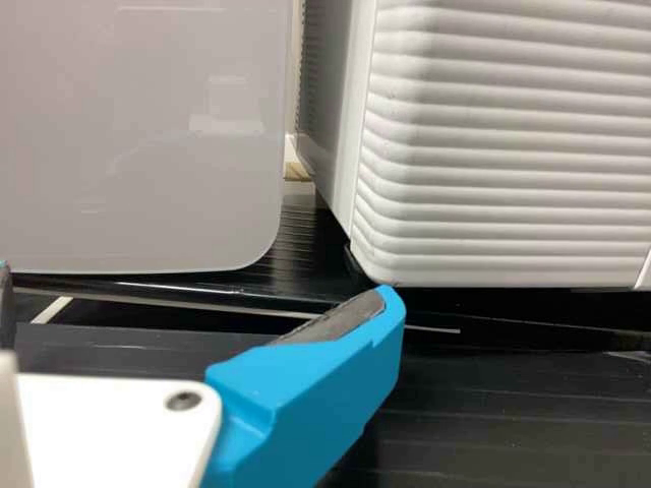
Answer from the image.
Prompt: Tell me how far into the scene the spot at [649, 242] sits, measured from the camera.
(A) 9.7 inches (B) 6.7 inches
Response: (A)

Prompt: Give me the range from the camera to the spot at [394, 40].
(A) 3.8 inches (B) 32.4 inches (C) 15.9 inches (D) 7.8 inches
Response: (D)

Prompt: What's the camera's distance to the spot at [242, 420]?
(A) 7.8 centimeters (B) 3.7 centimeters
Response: (A)

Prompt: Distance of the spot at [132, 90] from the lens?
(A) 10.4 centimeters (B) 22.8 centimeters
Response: (B)

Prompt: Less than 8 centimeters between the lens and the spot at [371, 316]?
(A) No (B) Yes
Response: (A)

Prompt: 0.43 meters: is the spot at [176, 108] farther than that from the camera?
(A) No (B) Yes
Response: (A)

